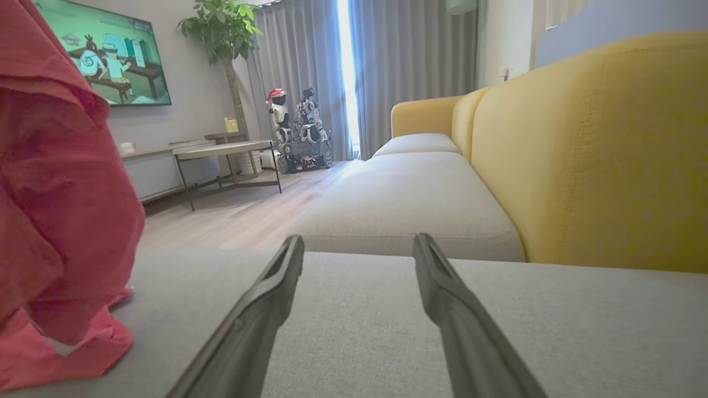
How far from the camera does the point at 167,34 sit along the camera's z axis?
8.598 feet

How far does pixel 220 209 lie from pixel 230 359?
2355mm

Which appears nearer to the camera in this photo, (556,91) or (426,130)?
(556,91)

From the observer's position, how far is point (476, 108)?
138.2 cm

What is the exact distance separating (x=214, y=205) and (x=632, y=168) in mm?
2479

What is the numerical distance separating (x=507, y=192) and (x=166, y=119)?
3073 mm

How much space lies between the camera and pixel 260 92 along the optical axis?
3.928m

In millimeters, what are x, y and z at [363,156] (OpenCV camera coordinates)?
(131, -908, 3848)

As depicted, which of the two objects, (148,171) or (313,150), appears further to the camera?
(313,150)

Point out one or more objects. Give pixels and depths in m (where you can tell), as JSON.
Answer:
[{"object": "red cloth garment", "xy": [67, 221]}, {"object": "yellow upholstered backrest", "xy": [597, 155], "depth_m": 0.413}]

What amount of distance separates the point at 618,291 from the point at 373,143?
3642mm

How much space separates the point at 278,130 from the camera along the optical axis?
3657mm

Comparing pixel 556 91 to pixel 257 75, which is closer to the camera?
pixel 556 91

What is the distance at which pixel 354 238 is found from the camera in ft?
2.061

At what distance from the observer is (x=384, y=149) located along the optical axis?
6.404 feet

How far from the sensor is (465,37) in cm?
307.1

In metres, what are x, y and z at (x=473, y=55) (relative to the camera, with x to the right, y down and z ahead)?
(1.384, -1.920, 3.112)

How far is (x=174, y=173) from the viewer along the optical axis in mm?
2389
